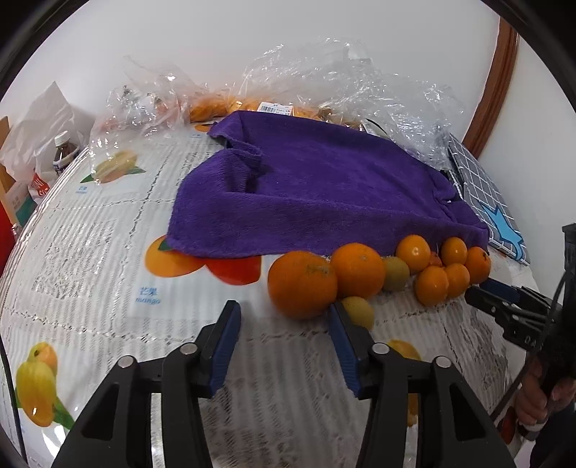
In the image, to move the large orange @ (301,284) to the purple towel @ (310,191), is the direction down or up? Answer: up
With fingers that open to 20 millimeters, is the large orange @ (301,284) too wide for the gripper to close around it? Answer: yes
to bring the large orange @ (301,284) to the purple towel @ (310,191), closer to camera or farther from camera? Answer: farther
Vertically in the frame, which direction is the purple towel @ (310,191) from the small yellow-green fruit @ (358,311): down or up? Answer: up
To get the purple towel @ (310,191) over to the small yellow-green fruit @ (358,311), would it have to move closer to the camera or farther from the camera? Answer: closer
